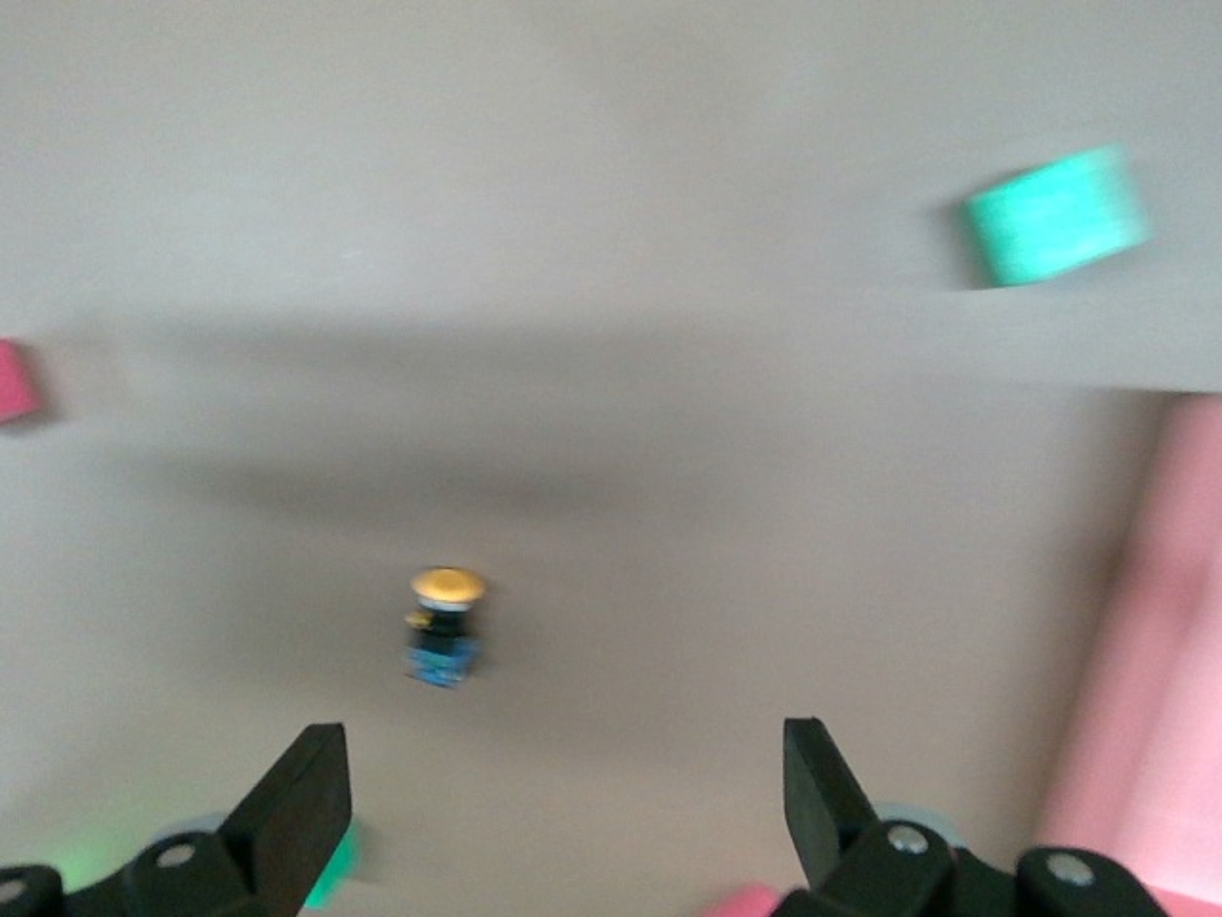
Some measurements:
| the button breadth | 2.0 inches |
| length (the button) | 3.4 inches |
